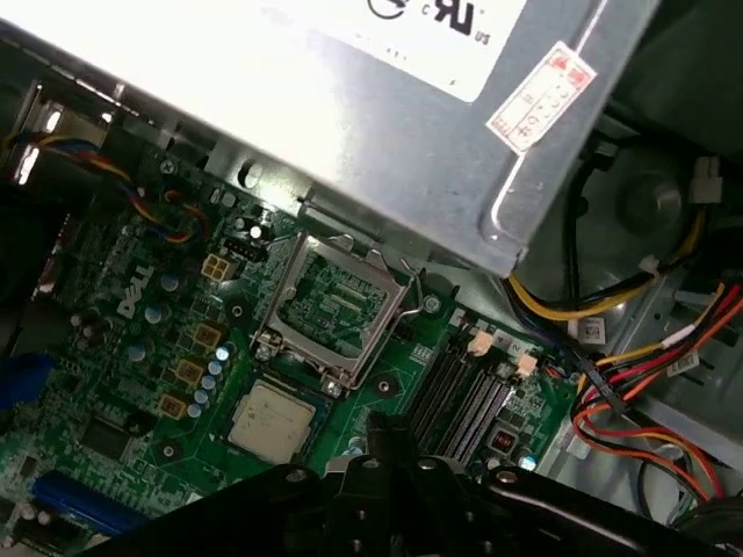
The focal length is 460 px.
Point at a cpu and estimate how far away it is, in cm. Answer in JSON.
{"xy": [269, 419], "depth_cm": 20.7}
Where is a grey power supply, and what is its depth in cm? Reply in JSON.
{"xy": [383, 129], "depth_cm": 6.3}
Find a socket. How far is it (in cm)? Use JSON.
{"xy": [331, 304], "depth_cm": 20.8}
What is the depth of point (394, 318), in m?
0.20
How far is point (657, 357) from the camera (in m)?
0.17
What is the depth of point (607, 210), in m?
0.21
